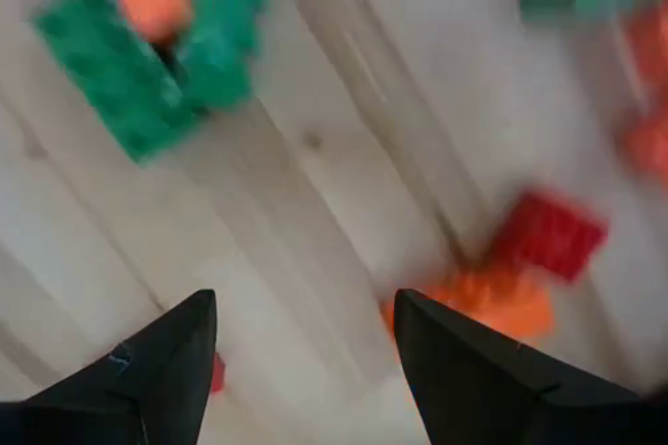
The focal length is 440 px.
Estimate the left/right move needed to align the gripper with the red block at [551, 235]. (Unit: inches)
Right: 4.0 inches
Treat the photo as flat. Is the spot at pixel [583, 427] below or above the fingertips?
Below
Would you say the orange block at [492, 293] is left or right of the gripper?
Right
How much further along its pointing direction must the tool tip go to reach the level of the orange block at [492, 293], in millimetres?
Around 65 millimetres
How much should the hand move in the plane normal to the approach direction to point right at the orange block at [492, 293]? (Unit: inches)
Right: 3.1 inches; down: 1.2 inches
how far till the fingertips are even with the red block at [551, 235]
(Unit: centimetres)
Around 7.0 centimetres
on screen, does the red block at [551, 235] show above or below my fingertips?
Above
